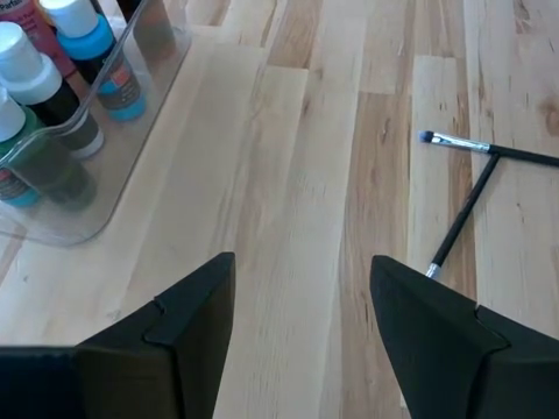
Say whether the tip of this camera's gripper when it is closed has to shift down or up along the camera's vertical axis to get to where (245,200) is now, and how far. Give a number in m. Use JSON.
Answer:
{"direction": "up", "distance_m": 0.026}

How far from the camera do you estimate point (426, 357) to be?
76mm

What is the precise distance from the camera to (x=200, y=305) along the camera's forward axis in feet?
0.24

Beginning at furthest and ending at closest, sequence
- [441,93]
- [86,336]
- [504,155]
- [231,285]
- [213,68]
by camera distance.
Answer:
1. [213,68]
2. [441,93]
3. [504,155]
4. [86,336]
5. [231,285]

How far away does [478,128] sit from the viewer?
293 millimetres

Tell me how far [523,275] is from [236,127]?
227mm

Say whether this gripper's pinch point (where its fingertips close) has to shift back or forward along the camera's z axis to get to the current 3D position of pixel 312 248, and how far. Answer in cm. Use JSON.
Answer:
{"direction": "forward", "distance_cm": 14.5}

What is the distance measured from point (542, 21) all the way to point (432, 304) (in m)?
0.39

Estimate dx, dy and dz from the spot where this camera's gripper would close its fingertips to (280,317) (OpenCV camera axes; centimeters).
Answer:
(-0.8, 4.7, 12.5)

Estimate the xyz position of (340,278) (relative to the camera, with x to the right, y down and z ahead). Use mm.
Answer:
(39, 45, 244)

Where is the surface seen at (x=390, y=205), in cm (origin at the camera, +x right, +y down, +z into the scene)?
(7.8, -0.3, 26.7)

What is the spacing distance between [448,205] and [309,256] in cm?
10.5

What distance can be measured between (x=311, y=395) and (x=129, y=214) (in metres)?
0.17

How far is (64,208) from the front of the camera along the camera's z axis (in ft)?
0.84

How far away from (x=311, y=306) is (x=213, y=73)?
217 mm

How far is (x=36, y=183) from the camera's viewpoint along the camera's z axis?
0.23 meters

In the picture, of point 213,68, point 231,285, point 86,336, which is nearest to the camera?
point 231,285

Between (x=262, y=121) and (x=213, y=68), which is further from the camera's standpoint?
(x=213, y=68)

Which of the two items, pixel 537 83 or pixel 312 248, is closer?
pixel 312 248

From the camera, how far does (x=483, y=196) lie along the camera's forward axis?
0.27 metres

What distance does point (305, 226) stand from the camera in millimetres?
262

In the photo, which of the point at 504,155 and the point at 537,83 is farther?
the point at 537,83

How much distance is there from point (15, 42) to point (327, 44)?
0.24 meters

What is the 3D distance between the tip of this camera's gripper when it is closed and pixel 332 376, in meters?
0.14

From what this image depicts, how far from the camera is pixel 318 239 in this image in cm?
25.7

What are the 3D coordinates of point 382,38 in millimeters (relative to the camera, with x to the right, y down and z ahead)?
(93, -154, 342)

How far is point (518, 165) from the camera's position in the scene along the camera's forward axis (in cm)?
27.7
